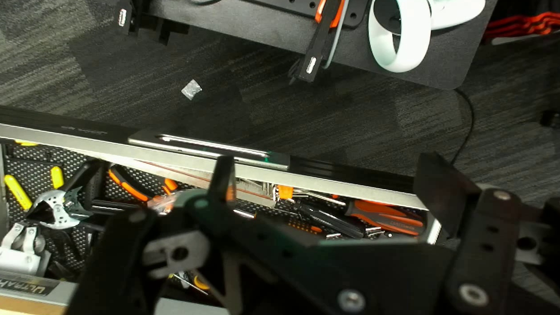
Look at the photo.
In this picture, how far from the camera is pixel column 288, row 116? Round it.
The depth is 124cm.
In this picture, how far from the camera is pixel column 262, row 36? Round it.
The depth is 42cm.
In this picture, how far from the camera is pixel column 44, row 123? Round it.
The depth is 42cm.
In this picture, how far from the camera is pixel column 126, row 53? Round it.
The depth is 120cm.
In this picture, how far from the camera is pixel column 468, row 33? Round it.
The depth is 41cm.
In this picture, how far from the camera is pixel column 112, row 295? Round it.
The depth is 8cm.
